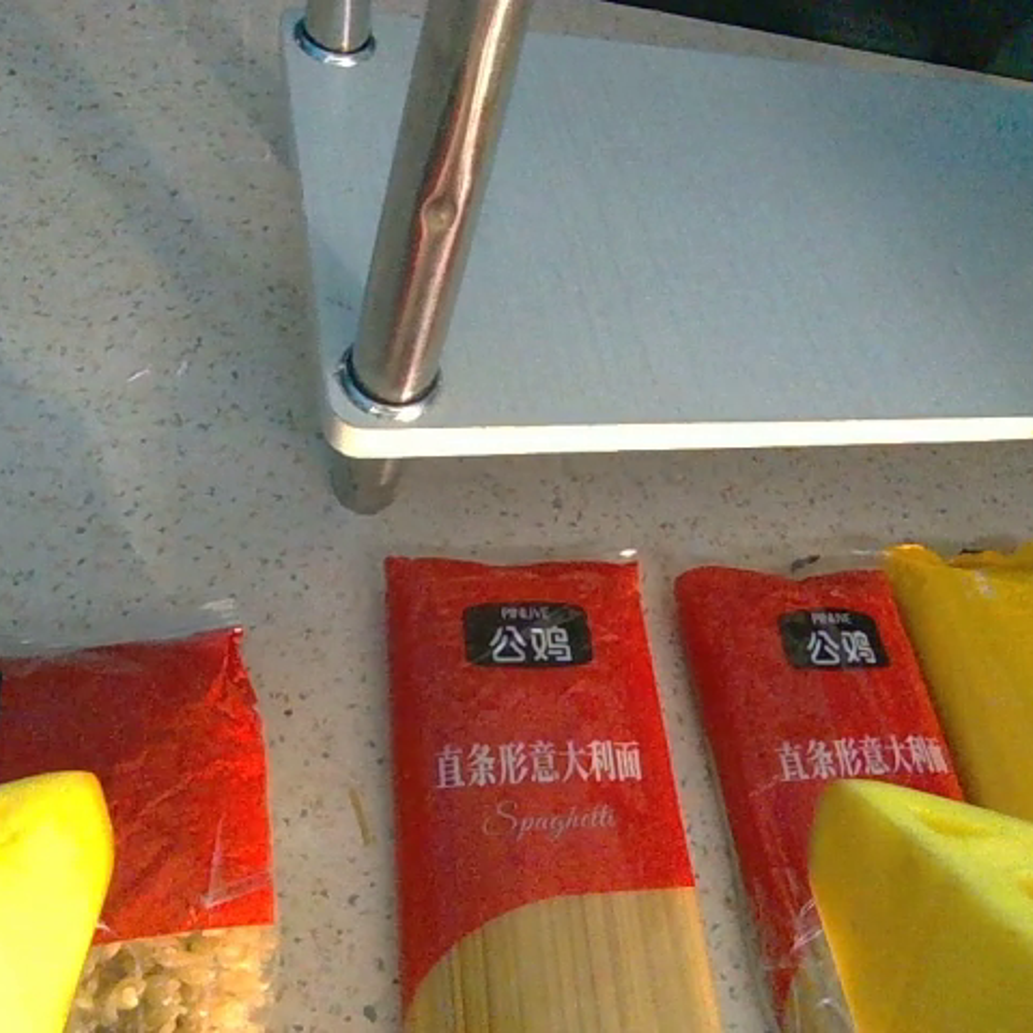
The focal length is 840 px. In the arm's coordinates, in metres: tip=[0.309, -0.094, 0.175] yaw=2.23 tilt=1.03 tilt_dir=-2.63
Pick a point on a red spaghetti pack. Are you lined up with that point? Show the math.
Red spaghetti pack: at (812, 689)
Going straight down, the gripper lands at: (313, 932)
Error right in the picture ≈ 0.150 m
Error up in the picture ≈ 0.072 m
Picture right, in the arm's axes = (cos(yaw), sin(yaw)) = (cos(2.23), sin(2.23)) = (-0.612, 0.790)
Picture up, in the arm's axes = (-sin(yaw), cos(yaw)) = (-0.790, -0.612)
Move = error right · picture right + error up · picture up = 0.150 · (-0.612, 0.790) + 0.072 · (-0.790, -0.612) = (-0.149, 0.074) m
Target = tip + move = (0.309, -0.094) + (-0.149, 0.074) = (0.160, -0.020) m
Distance to move = √((-0.149)² + 0.074²) = 0.166 m
Lined up (within 0.02 m)? 0.166 ≥ 0.02, so no
